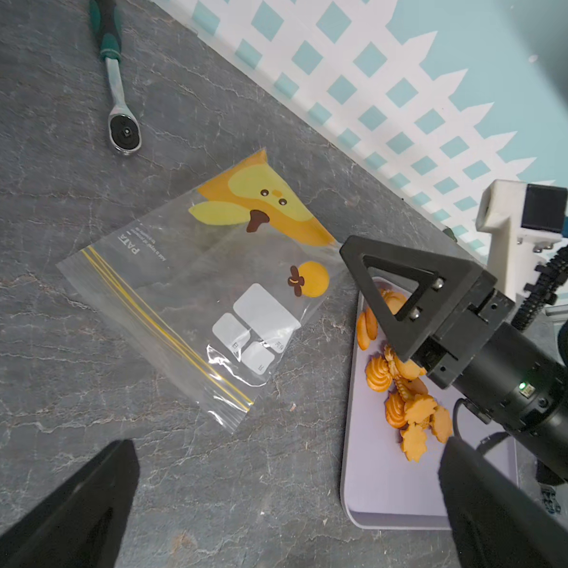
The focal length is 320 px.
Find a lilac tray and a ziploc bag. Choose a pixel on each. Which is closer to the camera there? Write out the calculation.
Lilac tray: at (388, 489), depth ≈ 37.8 cm
Ziploc bag: at (209, 280), depth ≈ 30.9 cm
Depths: 30.9 < 37.8
Answer: ziploc bag
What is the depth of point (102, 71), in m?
0.29
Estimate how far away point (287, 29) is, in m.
0.37
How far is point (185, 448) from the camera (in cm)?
26.8
